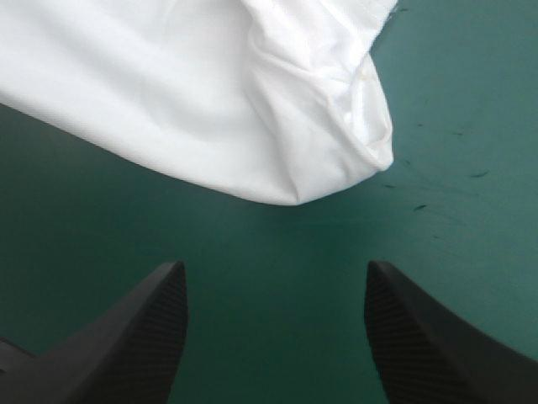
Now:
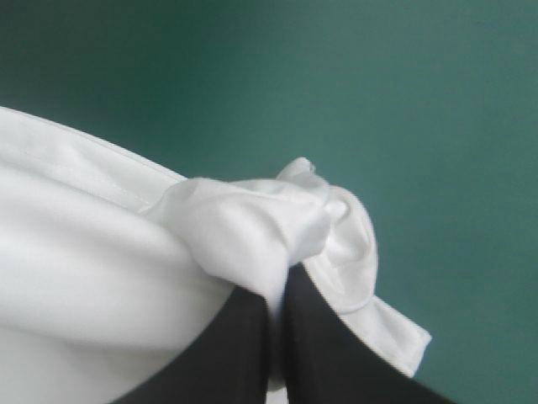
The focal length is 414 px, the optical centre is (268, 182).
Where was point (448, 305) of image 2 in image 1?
out of view
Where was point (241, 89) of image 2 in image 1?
out of view
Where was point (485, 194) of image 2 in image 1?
out of view
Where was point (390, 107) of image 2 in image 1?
out of view
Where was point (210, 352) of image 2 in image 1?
on the gripper
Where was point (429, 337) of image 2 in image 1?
out of view
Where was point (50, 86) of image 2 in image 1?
out of view
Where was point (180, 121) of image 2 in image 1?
out of view
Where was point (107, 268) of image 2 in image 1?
out of view
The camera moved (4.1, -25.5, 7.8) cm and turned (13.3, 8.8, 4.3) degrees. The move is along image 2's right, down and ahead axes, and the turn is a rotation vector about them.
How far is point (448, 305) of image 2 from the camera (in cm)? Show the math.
Match in image 1: out of view, so can't triangulate
Estimated depth ≈ 17.8 cm
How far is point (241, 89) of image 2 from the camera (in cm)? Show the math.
Match in image 1: out of view, so can't triangulate
Estimated depth ≈ 19.1 cm
